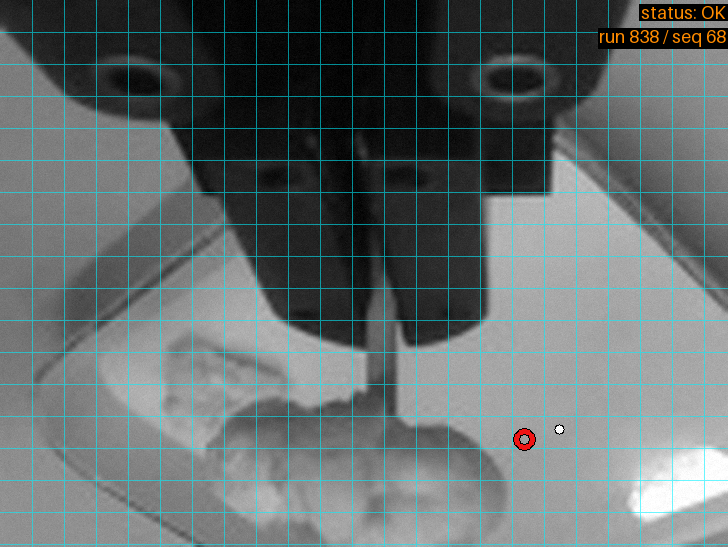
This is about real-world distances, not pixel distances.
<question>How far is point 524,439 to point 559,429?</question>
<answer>Roughly 0.4 in.</answer>
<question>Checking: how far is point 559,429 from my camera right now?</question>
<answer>9.8 in or so.</answer>
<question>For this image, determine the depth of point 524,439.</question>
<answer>About 10.0 in from the camera.</answer>
